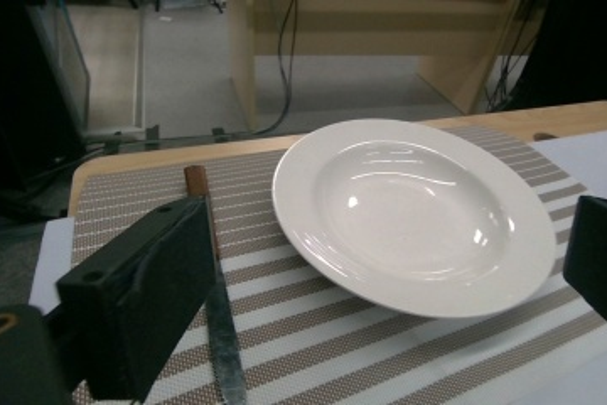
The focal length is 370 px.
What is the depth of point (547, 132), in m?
0.53
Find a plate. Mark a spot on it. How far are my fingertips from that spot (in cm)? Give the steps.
Where the fingertips would meet: at (384, 223), depth: about 11.2 cm
Plate: at (412, 211), depth: about 31.0 cm
Forward = object depth - fingertip depth = 31.0 - 11.2 = 19.8 cm
Right of the fingertips: about 4.3 cm
Down from the fingertips: about 0.2 cm
Total distance = sqrt(forward^2 + right^2 + down^2) = sqrt(19.8^2 + 4.3^2 + 0.2^2) = 20.3 cm
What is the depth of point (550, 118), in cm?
55.9
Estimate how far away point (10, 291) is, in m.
0.93
